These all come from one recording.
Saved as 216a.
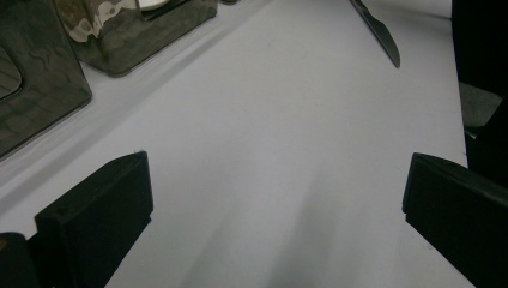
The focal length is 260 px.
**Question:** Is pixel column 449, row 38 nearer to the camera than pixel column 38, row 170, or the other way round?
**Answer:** Pixel column 38, row 170

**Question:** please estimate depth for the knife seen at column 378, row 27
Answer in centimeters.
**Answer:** Roughly 31.6 centimetres

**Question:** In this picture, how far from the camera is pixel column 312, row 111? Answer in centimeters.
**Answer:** Roughly 20.7 centimetres

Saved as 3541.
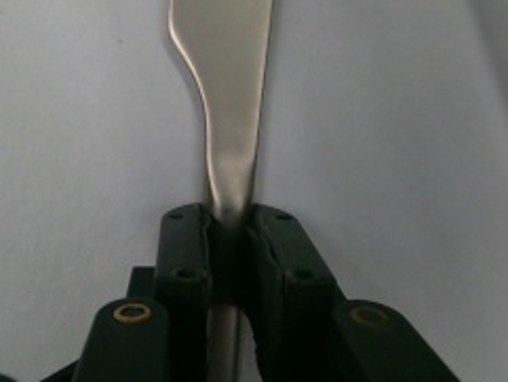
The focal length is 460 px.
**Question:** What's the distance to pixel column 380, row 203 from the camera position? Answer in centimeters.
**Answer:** Roughly 11.4 centimetres

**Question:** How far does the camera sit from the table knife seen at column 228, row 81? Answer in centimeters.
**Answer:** Roughly 9.1 centimetres

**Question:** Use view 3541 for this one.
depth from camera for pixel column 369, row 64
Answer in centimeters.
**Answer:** Roughly 10.8 centimetres

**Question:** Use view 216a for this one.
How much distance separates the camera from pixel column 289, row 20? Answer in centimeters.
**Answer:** Roughly 30.7 centimetres

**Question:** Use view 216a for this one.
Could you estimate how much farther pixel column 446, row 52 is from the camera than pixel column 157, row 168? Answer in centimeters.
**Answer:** Roughly 14.4 centimetres

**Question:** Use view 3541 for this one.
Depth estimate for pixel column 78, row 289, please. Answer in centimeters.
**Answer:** Roughly 10.3 centimetres

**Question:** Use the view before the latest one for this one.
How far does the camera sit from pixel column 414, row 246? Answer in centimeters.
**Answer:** Roughly 14.5 centimetres

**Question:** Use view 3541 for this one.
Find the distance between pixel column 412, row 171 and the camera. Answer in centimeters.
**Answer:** Roughly 11.4 centimetres

